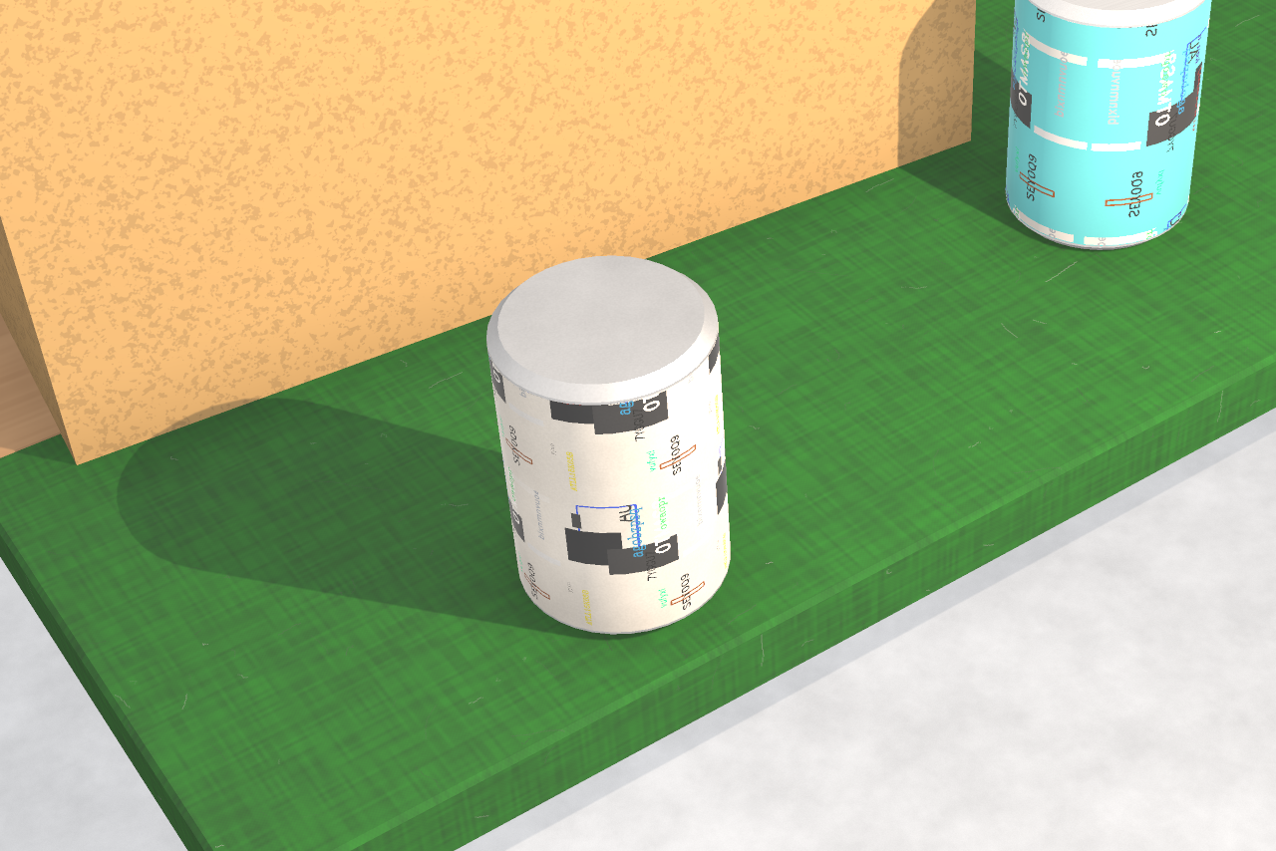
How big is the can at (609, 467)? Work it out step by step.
Actual span: about 12.6 cm
Edges: (598, 256), (618, 633)
Span in pixels = sqrt((618 - 598)^2 + (633 - 256)^2) = 378 px
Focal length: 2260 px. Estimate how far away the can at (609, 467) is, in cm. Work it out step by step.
Distance = focal length * actual span / span in pixels = 2260 * 12.6 / 378 = 75.3 cm
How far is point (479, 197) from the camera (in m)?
0.865
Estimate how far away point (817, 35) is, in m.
0.898
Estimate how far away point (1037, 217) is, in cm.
90.7
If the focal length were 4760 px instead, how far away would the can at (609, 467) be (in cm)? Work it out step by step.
Distance = focal length * actual span / span in pixels = 4760 * 12.6 / 378 = 158.7 cm
